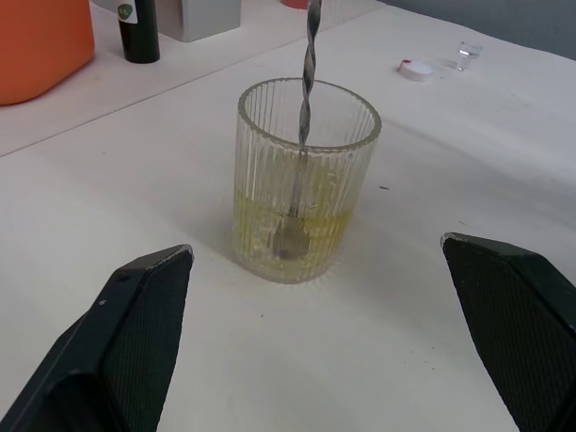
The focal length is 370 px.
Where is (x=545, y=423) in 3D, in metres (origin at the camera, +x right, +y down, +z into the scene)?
(0.045, 0.036, 0.065)

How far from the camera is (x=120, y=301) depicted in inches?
2.64

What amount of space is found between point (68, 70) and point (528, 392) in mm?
404

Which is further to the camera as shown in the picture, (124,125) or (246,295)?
(124,125)

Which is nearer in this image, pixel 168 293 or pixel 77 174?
pixel 168 293

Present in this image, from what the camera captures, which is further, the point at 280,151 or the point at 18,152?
the point at 18,152

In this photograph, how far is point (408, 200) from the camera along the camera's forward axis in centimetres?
28.6

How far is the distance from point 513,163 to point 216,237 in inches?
11.19

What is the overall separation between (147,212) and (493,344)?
0.217 metres

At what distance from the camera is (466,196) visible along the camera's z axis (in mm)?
299

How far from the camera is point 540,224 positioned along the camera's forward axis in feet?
0.932

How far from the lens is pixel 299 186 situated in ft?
0.580

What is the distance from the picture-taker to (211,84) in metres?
0.385

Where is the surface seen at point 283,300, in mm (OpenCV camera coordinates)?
(-3, 48, 210)

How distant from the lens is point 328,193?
0.589 feet

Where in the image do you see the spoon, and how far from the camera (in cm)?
(307,86), 19.9 cm

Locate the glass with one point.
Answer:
[305, 177]

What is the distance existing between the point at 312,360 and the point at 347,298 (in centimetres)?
4.5

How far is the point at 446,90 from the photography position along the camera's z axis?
44.5 cm
